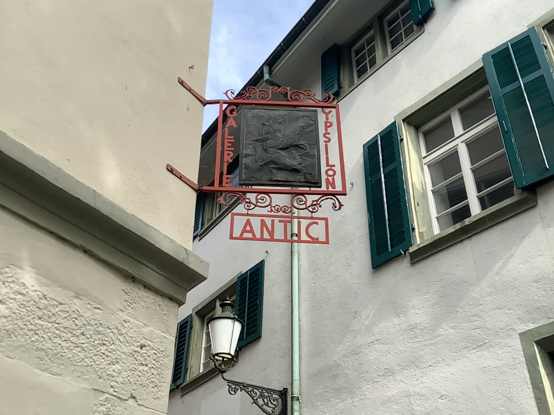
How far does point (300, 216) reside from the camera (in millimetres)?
2625

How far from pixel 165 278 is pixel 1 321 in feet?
2.34

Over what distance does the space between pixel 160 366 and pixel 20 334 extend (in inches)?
22.4

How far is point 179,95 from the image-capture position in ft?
9.34

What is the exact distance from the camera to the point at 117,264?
6.87 feet

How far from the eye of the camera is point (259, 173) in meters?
2.73

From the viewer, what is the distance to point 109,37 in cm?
253

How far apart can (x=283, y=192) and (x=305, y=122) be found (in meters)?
0.45

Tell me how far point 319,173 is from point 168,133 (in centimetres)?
73

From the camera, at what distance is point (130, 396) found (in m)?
1.96

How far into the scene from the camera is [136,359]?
203cm

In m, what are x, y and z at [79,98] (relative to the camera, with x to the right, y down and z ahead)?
(-0.76, -0.42, 2.24)

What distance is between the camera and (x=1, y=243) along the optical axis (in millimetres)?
1737

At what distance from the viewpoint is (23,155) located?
72.0 inches

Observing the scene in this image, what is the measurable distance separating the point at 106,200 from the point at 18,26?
0.71 metres

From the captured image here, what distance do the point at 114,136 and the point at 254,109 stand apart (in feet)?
2.80

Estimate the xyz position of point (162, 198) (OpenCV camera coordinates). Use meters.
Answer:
(-0.49, -0.04, 2.46)

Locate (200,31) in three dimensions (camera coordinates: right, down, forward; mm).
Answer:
(-418, -968, 3196)
